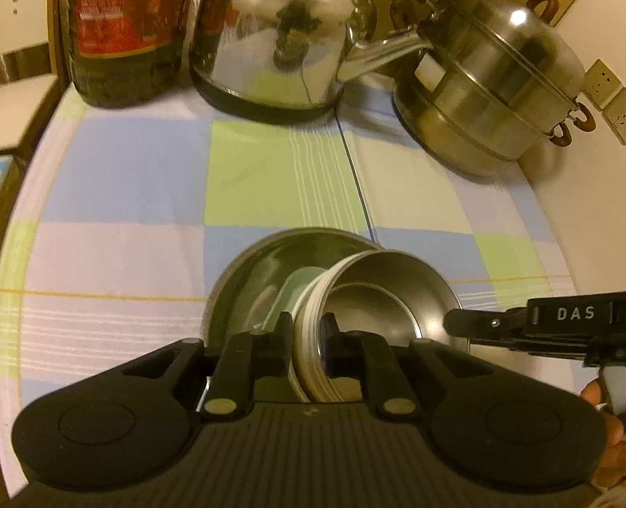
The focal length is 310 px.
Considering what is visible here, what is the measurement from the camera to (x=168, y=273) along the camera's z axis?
0.240m

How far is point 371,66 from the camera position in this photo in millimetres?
294

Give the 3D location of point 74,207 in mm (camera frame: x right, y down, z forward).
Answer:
(-231, -43, 227)

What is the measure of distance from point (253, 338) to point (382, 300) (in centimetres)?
12.0

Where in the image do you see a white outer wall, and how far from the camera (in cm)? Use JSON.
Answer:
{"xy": [307, 333], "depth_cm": 12.7}

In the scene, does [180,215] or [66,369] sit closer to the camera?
[66,369]

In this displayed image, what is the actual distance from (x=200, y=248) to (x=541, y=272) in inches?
20.47

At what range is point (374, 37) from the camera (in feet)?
0.935

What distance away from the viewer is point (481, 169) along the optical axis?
0.416 m

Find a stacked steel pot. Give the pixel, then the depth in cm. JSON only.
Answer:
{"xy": [495, 92], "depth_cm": 31.0}

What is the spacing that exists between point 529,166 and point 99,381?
767mm

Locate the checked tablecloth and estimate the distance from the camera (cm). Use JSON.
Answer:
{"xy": [134, 182], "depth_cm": 26.2}

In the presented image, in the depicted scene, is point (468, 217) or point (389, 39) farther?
point (468, 217)

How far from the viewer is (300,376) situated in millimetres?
129

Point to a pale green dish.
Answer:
(296, 291)

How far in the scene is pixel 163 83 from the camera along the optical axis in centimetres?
30.7

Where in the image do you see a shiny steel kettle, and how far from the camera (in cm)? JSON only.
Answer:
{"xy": [273, 47], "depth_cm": 27.8}

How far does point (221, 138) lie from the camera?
32.4cm

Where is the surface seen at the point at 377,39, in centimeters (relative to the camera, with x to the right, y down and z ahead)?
(7.0, -23.1, 26.6)

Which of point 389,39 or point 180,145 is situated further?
point 180,145

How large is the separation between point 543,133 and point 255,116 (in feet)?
1.410

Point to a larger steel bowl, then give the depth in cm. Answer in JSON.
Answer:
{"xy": [257, 268], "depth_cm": 24.1}

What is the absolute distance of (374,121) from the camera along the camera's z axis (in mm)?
431
